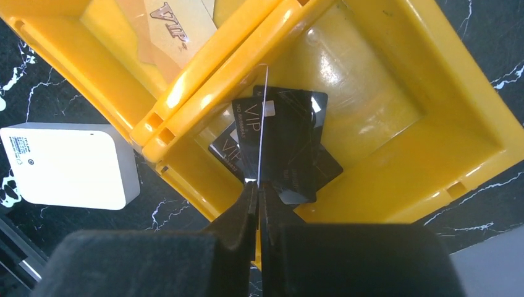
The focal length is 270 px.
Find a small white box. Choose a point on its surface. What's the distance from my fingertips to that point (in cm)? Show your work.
Where the fingertips would meet: pixel (248, 183), depth ≈ 14.9 cm
Small white box: pixel (71, 159), depth ≈ 21.7 cm
Forward = object depth - fingertip depth = 21.7 - 14.9 = 6.8 cm
Right of the fingertips ≈ -14.8 cm
Down from the fingertips ≈ -1.1 cm
Straight-line distance = sqrt(forward^2 + right^2 + down^2) = sqrt(6.8^2 + (-14.8)^2 + (-1.1)^2) = 16.3 cm
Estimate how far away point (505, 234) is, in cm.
20.9
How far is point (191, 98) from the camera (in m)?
0.124
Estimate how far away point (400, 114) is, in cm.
18.7
